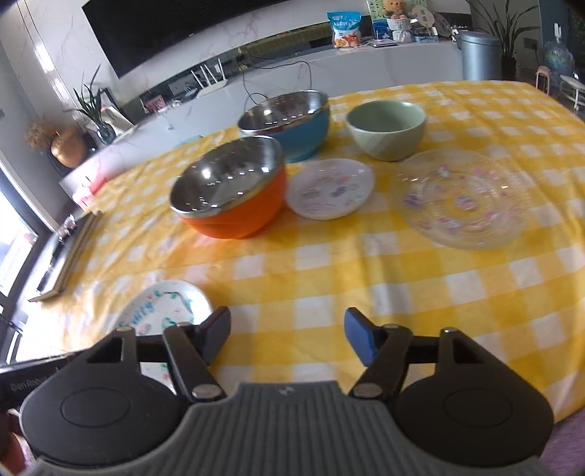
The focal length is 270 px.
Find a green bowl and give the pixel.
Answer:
(385, 127)

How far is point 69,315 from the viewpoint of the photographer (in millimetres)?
319

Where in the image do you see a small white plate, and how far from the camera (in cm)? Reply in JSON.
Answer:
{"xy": [329, 189], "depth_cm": 30.3}

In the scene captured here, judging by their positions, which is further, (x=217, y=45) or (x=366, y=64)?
(x=217, y=45)

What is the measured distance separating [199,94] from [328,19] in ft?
3.046

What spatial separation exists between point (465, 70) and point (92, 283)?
6.025ft

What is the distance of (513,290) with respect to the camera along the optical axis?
0.535 feet

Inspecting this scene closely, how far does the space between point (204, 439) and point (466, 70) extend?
177.6cm

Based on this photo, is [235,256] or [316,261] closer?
[316,261]

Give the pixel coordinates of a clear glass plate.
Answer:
[461,197]

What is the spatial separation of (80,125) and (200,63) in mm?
1198

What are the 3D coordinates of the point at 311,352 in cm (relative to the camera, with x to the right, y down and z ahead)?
(1.7, 7.8, 19.3)

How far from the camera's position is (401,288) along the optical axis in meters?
0.203

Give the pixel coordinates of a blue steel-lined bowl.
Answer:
(288,121)

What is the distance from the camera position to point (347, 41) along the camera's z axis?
126.1 cm

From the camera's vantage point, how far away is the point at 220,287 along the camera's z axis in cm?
26.3

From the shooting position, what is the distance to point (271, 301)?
0.234 meters

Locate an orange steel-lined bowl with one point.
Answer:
[230, 190]

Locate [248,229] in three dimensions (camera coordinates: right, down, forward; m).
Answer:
(-0.038, -0.017, 0.264)

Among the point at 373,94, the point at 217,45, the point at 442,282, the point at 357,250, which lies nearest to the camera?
the point at 442,282

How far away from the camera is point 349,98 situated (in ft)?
1.554

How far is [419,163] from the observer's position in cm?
29.0
